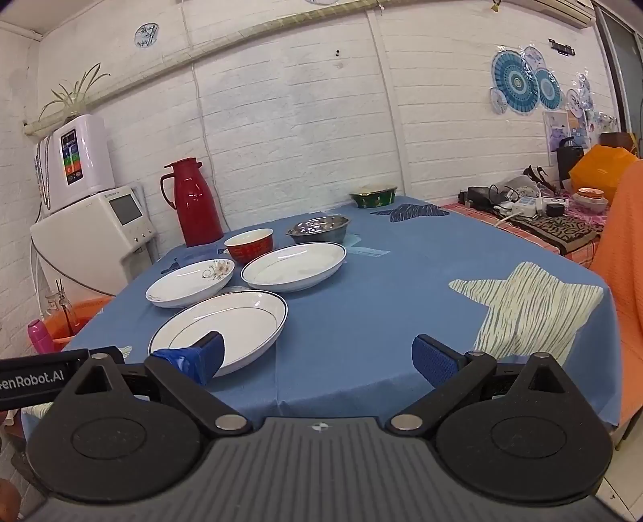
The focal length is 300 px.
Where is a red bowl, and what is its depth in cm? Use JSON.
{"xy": [249, 244], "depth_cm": 57.8}
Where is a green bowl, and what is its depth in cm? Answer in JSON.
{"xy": [372, 195], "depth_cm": 91.5}
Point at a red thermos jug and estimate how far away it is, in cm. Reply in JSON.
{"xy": [196, 201], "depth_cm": 91.0}
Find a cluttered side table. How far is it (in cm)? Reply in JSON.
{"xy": [542, 212], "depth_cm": 80.8}
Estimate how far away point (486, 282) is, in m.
0.353
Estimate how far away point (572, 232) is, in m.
0.613
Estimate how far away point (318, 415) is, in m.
0.238
